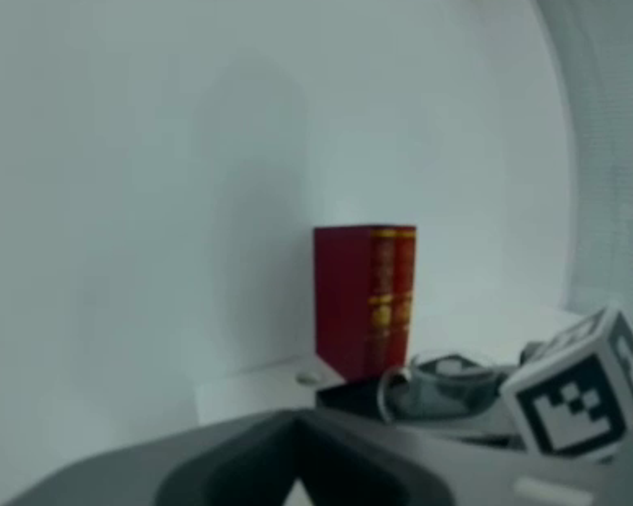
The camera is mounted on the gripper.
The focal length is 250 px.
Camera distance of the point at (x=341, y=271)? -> around 39.3 cm
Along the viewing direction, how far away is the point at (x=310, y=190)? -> around 46.8 cm
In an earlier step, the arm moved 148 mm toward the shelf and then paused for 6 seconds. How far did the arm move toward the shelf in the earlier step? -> The arm moved 148 mm toward the shelf.
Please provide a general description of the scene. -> Two red volumes with gold decoration on their spines stand upright in front of a plain, pale wall. To their right are a clear glass cup with a handle and a white cube bearing a black-and-white pattern. Dark and grey parts, apparently belonging to the gripper, occupy the bottom of the slightly blurred view.
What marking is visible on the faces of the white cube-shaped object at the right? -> It bears a black-and-white, blocky square pattern resembling a fiducial marker.
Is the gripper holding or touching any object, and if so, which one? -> No object can be clearly seen in the grasp of the dark gripper parts at the bottom edge, although the view does not show enough to rule out contact.
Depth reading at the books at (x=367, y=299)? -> around 33.9 cm
